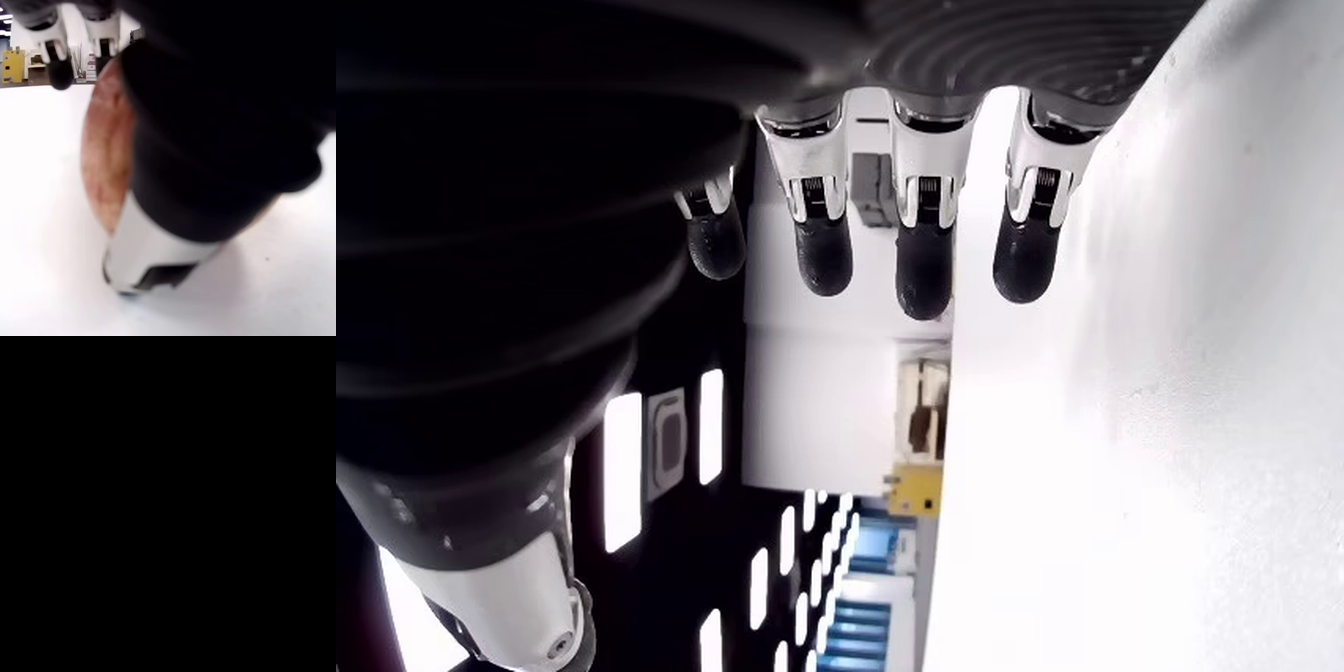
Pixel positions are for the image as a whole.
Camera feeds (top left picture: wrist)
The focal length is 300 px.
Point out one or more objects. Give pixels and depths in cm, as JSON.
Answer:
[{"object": "reddish skin", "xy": [106, 168], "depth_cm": 8.5}]

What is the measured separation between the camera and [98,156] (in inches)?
3.35

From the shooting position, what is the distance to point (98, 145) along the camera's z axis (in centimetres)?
8.4

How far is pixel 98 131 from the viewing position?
83 mm

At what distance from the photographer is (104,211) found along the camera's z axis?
90mm

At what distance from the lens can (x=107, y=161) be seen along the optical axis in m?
0.084

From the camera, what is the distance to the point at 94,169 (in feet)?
0.287
